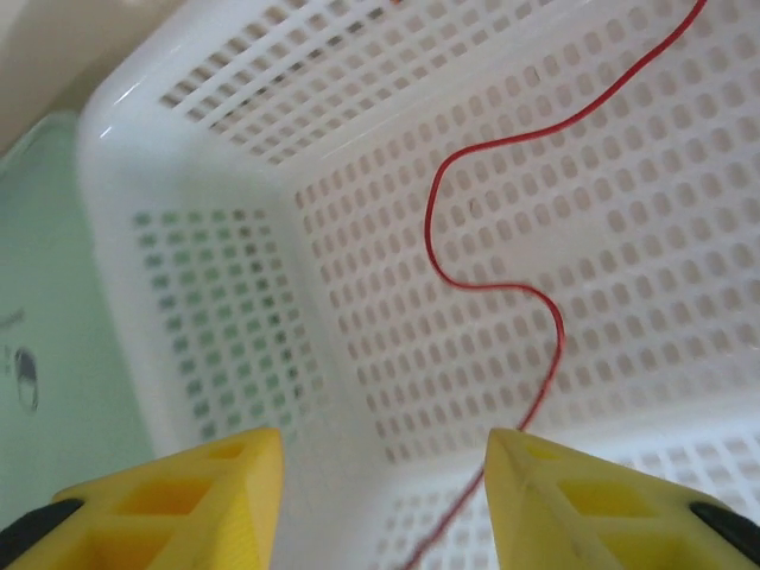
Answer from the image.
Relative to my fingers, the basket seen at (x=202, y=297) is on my left.
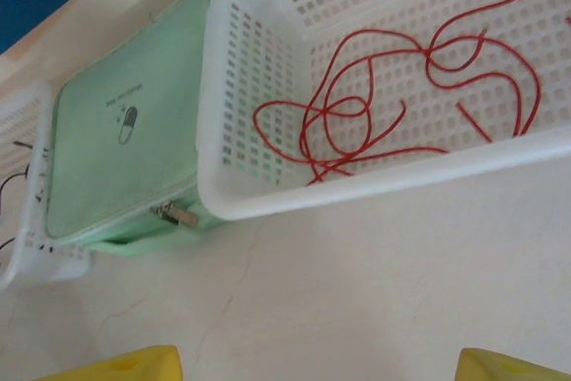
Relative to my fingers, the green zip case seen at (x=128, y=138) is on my left.
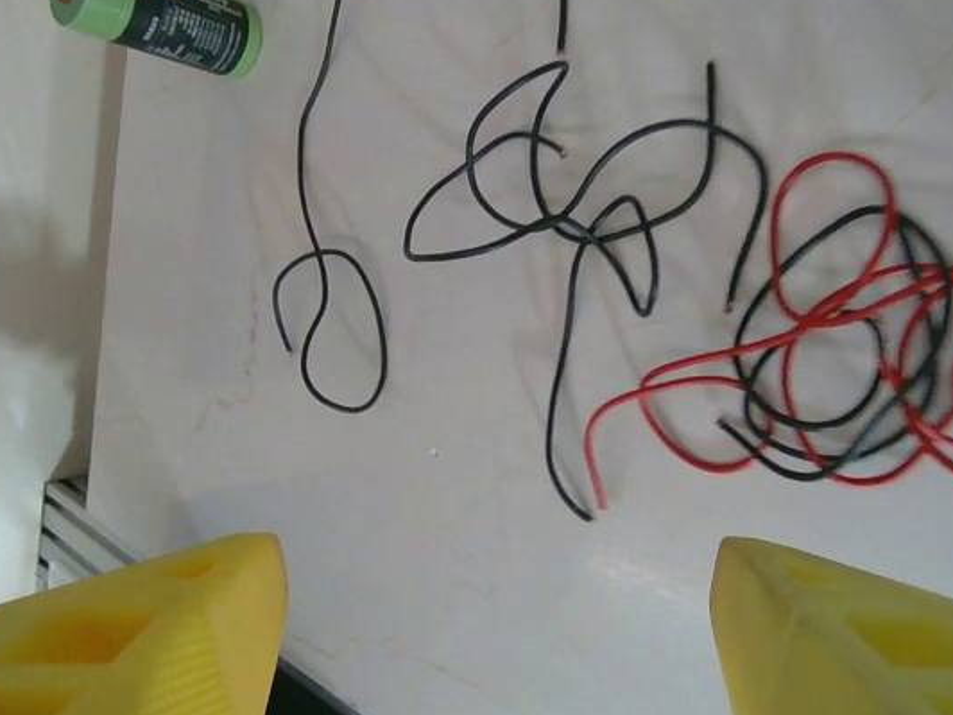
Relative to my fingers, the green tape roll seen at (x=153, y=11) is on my left.
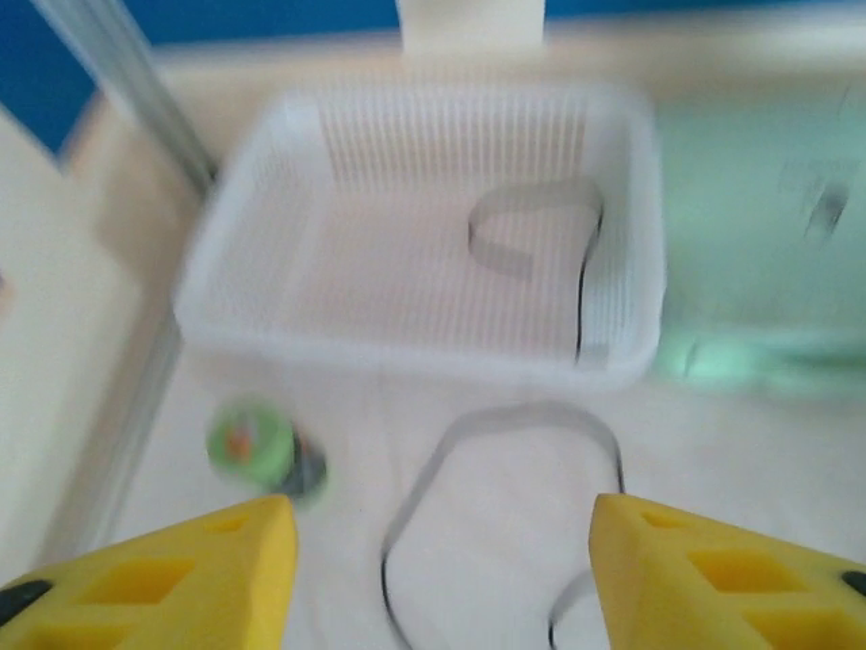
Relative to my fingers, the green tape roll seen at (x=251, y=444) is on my left.
